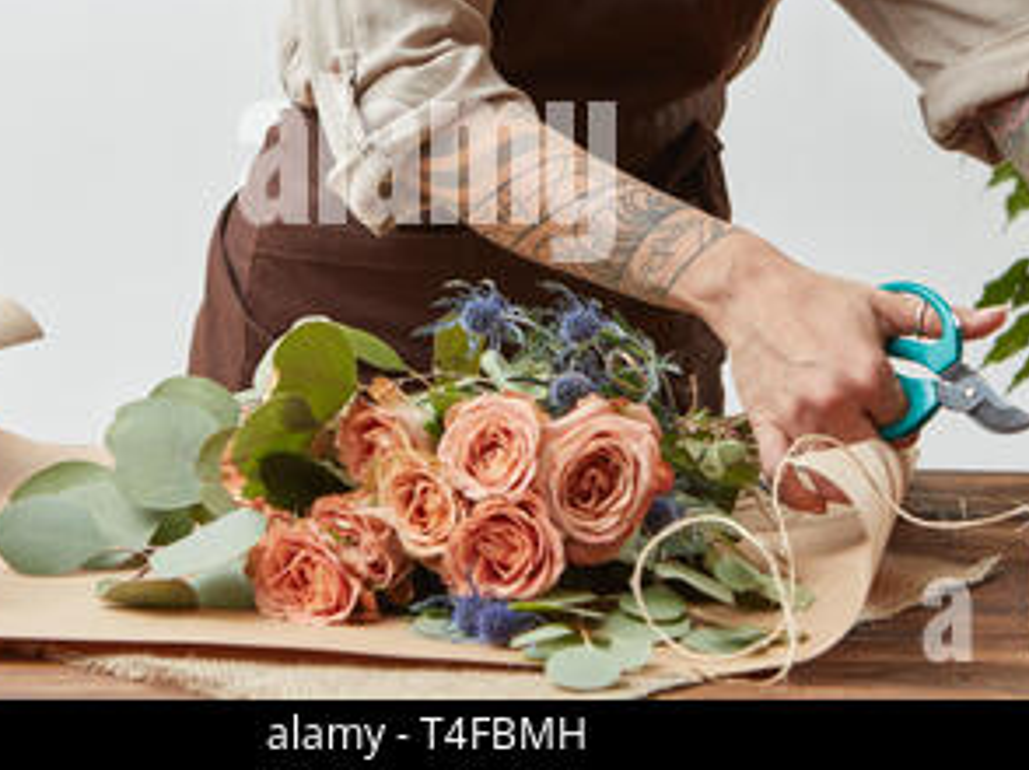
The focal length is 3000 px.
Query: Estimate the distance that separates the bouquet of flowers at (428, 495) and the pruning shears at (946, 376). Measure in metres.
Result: 0.38m.
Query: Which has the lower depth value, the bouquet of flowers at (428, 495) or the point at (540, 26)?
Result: The bouquet of flowers at (428, 495).
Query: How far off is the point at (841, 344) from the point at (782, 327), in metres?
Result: 0.05m.
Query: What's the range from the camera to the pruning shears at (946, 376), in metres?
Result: 2.03m.
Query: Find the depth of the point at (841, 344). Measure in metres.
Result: 2.04m.
